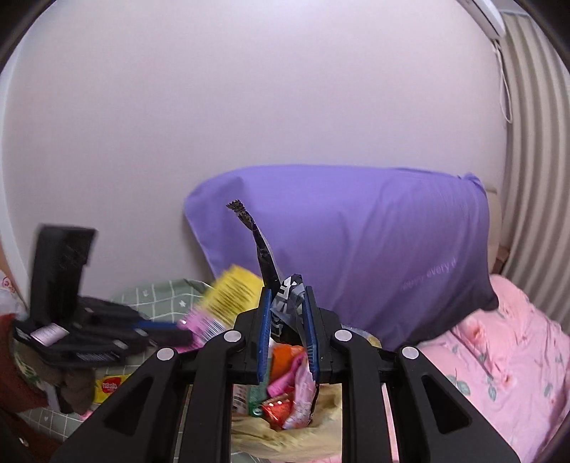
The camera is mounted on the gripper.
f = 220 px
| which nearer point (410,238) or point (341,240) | point (341,240) |
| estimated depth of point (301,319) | 12 cm |
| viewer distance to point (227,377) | 7 cm |
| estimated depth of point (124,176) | 35 cm |
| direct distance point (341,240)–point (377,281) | 14 cm |
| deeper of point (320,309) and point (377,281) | point (377,281) |
